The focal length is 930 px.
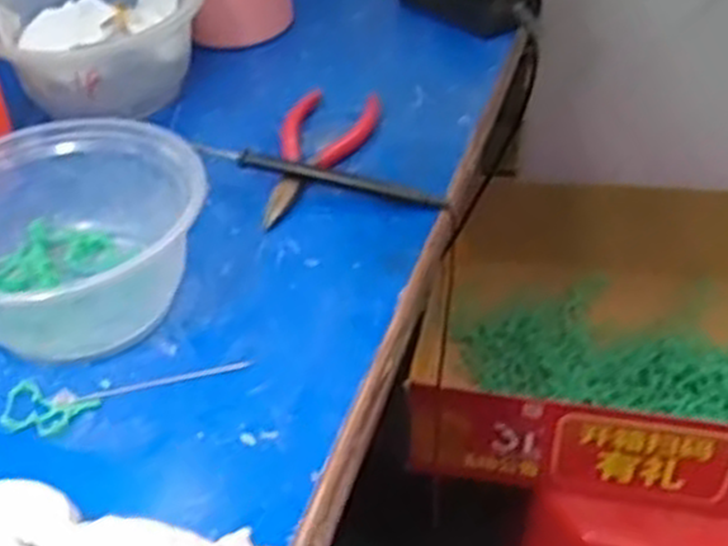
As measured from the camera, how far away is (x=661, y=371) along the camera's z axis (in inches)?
29.08

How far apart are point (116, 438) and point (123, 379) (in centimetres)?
3.4

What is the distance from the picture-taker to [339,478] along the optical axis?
37.4 centimetres

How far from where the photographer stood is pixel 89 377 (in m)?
0.400

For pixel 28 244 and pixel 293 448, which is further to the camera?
pixel 28 244

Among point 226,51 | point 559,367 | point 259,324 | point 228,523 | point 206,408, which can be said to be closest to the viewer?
point 228,523

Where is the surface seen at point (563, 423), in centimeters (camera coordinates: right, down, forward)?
(13.4, 10.3, 64.4)

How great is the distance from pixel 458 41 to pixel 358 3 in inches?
4.02

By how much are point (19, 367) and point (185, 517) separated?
12.0 centimetres

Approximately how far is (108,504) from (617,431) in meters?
0.394

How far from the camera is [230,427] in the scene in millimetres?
375

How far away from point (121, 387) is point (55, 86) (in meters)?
0.234

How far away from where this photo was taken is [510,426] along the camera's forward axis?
2.149ft

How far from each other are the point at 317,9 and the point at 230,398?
15.19 inches

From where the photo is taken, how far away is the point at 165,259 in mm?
436

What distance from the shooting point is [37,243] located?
0.452 metres

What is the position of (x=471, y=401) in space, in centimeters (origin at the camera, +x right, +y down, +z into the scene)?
(7.3, 9.0, 65.0)

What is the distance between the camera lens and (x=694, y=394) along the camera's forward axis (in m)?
0.720

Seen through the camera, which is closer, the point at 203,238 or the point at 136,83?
the point at 203,238

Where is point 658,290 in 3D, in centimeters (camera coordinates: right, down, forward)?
(26.0, 1.7, 86.2)

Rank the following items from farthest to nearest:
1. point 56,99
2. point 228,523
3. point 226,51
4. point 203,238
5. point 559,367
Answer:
point 559,367, point 226,51, point 56,99, point 203,238, point 228,523

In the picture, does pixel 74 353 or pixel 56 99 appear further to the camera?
pixel 56 99

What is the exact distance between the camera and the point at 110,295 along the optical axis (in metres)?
0.418
